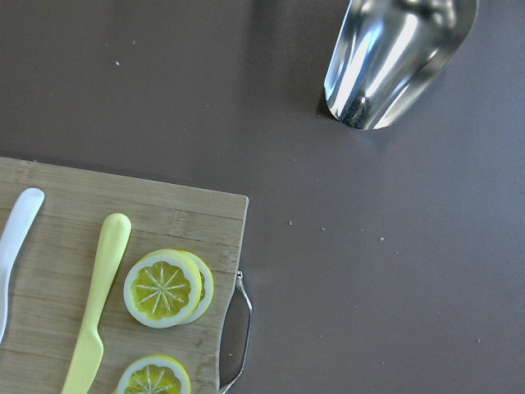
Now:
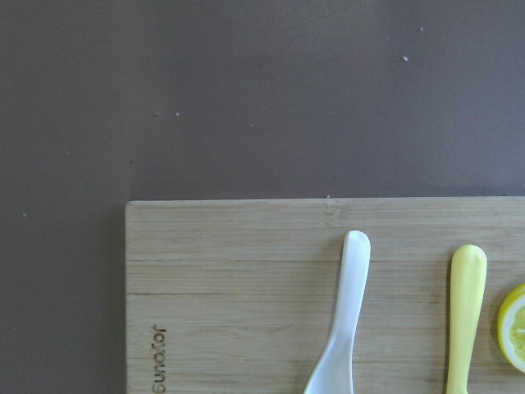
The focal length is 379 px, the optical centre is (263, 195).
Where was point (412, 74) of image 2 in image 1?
[119, 75]
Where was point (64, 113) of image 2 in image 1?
out of view
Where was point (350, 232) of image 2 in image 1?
[29, 188]
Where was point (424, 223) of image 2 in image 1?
[93, 192]
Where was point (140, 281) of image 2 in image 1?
out of view
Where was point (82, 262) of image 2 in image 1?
out of view
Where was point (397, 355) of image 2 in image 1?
[51, 295]
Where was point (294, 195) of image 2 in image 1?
[8, 156]
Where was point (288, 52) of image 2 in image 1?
[25, 41]
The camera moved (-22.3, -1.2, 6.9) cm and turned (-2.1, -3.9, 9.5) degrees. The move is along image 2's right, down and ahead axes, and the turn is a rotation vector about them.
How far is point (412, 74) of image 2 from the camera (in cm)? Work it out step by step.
Same point in image 1: (119, 75)
Lens distortion: small
Without the rotation = (119, 75) rotated by (2.1, 3.9, -9.5) degrees = (128, 86)
Shift in x = 128 - 412 = -284 px
Pixels from centre = 128 - 263 = -135 px
Depth = (focal length * move right - pixels from centre * move ahead) / shift = (379 * (-22.3) - (-135) * 6.9) / (-284) = (-8451.7 - (-931.5)) / (-284) = -7520.2 / (-284) = 26.5 cm
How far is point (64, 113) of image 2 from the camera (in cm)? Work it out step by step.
Same point in image 1: out of view, so can't triangulate
Depth by eye ~ 28.0 cm
